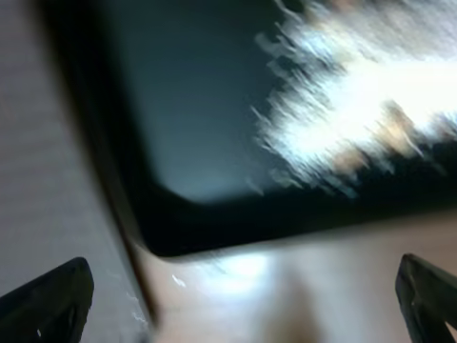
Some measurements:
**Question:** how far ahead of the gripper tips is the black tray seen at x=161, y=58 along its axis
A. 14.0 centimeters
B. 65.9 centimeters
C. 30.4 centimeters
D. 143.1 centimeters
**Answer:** A. 14.0 centimeters

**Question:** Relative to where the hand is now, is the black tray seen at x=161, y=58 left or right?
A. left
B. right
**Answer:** A. left

